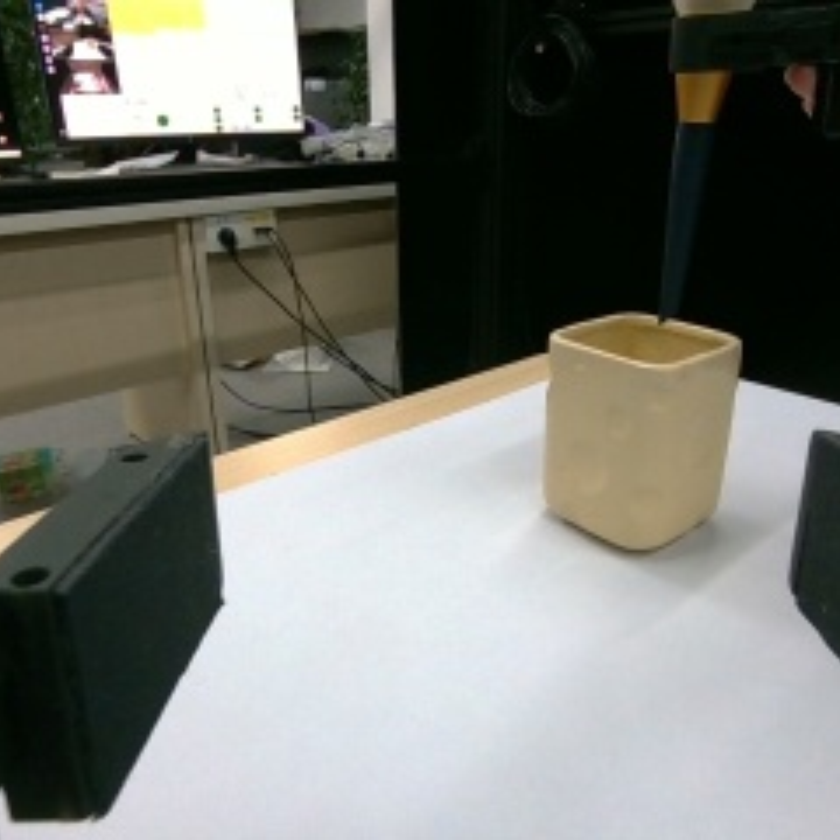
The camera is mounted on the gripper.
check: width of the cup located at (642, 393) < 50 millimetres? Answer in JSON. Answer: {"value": false}
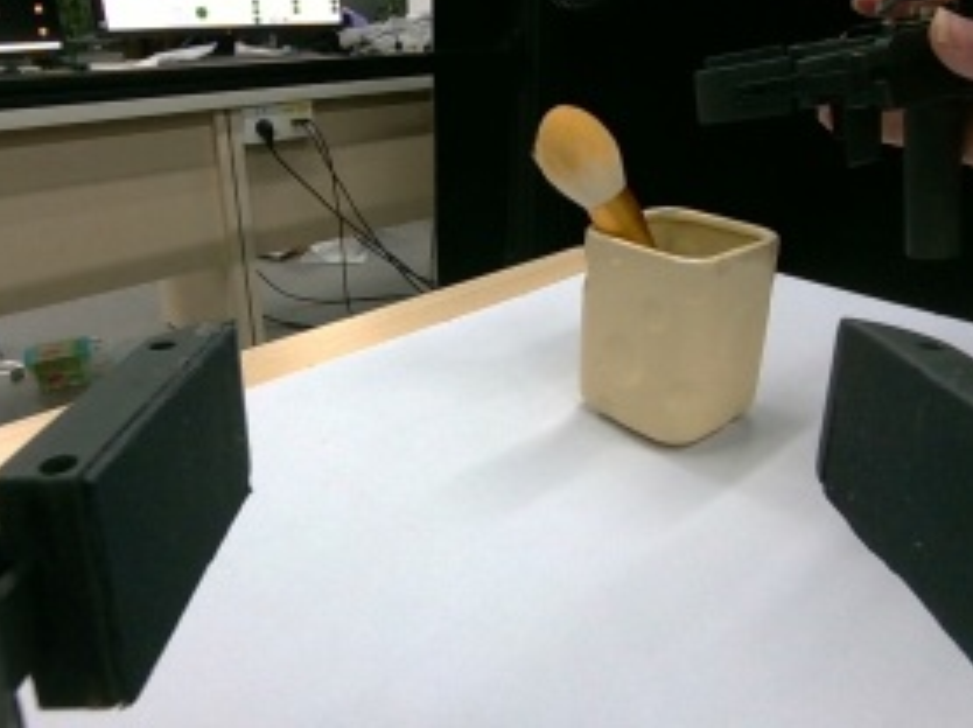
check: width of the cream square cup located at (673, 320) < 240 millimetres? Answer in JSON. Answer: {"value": true}
